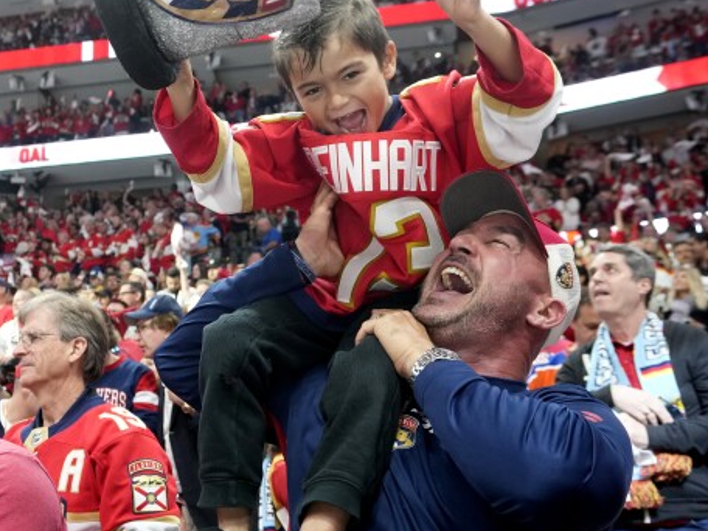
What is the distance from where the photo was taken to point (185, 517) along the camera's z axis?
17.4ft

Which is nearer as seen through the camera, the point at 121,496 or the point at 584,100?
the point at 121,496

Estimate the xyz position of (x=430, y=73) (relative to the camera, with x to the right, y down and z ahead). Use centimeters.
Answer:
(170, -430, 2104)

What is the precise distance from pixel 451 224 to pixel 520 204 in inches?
5.5

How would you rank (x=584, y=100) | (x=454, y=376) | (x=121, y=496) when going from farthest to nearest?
(x=584, y=100) > (x=121, y=496) > (x=454, y=376)

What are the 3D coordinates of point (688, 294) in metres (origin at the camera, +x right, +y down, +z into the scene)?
(2.63, 0.22, 7.73)

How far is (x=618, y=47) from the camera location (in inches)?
832

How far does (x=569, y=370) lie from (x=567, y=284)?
2073mm

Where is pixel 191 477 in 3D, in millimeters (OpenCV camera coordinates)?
(-911, 1188, 5181)

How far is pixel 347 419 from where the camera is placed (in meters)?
1.68

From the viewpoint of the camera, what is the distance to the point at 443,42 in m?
22.8

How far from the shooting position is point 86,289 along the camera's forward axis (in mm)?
9912

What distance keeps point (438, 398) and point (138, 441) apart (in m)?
1.38

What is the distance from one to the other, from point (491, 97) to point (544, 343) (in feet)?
1.67

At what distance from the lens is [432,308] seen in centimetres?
185

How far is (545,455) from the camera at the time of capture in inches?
60.4

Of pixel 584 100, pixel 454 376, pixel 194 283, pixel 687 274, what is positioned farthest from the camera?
pixel 584 100

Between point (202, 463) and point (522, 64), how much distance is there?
1.00 m

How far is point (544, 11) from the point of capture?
22419 mm

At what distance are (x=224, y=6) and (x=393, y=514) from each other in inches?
35.9

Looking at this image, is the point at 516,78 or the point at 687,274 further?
the point at 687,274

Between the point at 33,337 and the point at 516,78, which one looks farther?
the point at 33,337

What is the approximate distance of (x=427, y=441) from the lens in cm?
175
